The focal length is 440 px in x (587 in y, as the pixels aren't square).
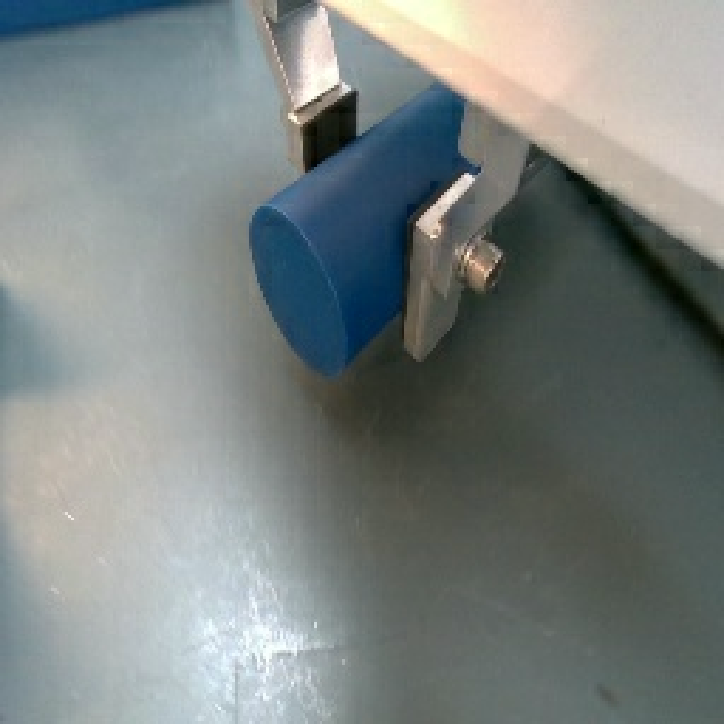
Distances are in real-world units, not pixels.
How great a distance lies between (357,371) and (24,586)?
109 mm

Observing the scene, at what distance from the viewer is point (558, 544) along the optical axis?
0.429ft

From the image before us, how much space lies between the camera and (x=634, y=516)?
0.135 metres

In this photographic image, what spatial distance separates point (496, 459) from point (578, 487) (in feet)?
0.085

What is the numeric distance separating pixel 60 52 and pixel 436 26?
0.274 metres

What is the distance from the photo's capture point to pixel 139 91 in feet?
0.778

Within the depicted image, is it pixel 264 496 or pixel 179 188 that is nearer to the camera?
pixel 264 496

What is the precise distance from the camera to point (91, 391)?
0.494ft

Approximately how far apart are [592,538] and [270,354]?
114 millimetres

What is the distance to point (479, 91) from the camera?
0.240ft

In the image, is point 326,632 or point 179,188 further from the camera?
point 179,188

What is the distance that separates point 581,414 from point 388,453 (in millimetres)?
68

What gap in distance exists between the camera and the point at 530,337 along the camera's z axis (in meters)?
0.166

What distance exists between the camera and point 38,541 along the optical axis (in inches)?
5.00

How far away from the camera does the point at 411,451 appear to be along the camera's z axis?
0.471ft

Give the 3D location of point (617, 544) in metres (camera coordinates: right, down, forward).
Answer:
(0.079, 0.041, 0.131)

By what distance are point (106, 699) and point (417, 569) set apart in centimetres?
8.4

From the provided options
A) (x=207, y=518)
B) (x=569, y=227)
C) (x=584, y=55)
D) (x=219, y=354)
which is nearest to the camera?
(x=584, y=55)

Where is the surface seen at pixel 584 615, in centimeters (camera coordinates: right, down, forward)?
(6.4, 5.3, 12.2)

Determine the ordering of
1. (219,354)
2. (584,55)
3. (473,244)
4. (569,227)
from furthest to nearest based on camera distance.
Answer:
(569,227)
(219,354)
(473,244)
(584,55)

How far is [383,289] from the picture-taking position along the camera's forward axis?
0.403 feet

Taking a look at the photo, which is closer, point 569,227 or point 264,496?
point 264,496

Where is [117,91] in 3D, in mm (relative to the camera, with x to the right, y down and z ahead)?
(-128, -110, 237)
